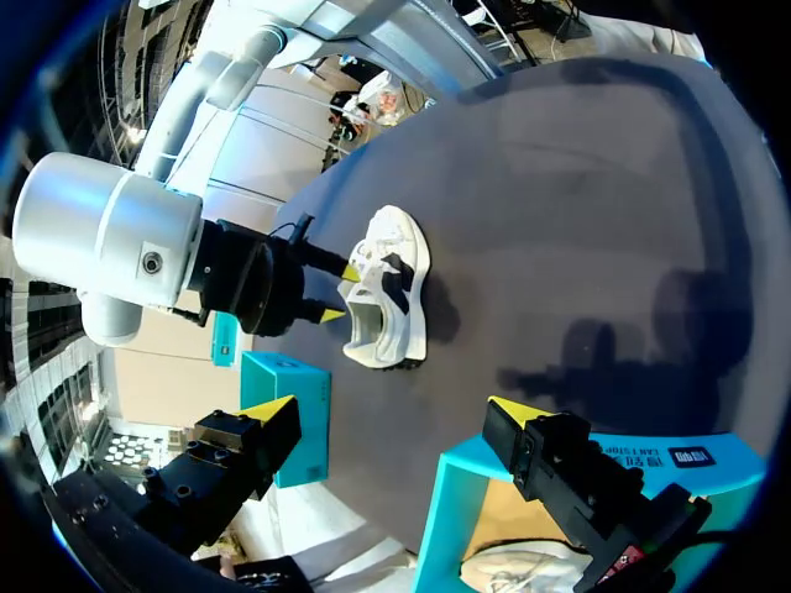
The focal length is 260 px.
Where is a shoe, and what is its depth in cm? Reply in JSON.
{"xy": [391, 260], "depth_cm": 40.8}
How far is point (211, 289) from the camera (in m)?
0.17
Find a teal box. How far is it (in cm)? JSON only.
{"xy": [309, 456], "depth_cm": 52.9}
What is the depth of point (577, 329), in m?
0.26
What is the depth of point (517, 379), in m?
0.30
